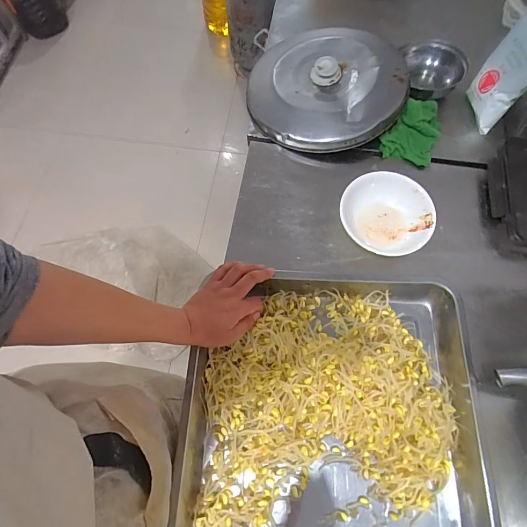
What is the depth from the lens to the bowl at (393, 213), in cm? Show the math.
Edge pixels: (339, 213), (436, 213)
Physical size across the view ~ 16.4 cm
Size in pixels = 436 - 339 = 97 px
Focal length ~ 350 px
Depth = focal length * physical size / size in pixels = 350 * 16.4 / 97 = 59.2 cm
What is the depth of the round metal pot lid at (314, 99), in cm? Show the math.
Edge pixels: (246, 90), (409, 90)
Physical size across the view ~ 32.2 cm
Size in pixels = 409 - 246 = 163 px
Depth = focal length * physical size / size in pixels = 350 * 32.2 / 163 = 69.1 cm
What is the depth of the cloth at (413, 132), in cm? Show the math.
Edge pixels: (411, 98), (412, 164)
Physical size across the view ~ 13.0 cm
Size in pixels = sqrt((412 - 411)**2 + (164 - 98)**2) = 66 px
Depth = focal length * physical size / size in pixels = 350 * 13.0 / 66 = 68.9 cm
